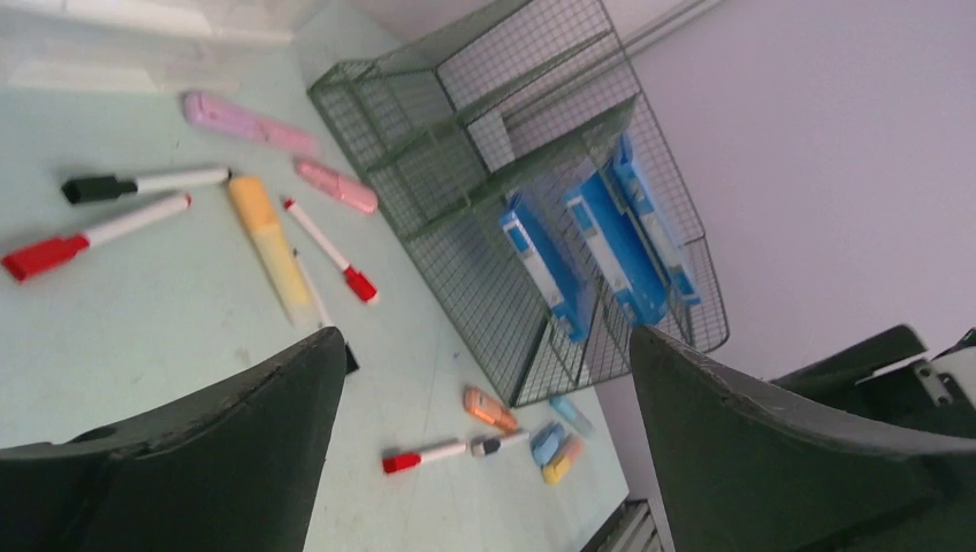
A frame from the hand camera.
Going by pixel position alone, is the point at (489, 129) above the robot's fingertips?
Yes
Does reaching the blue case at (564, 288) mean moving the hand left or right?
Right
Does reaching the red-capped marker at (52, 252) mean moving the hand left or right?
Left
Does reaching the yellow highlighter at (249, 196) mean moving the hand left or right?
Left
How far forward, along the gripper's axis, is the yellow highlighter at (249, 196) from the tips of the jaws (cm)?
About 18.5 centimetres
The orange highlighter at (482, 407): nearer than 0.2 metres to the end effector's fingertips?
No
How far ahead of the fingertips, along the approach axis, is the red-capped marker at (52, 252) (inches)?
About 3.2 inches
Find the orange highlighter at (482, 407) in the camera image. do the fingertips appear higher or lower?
Higher
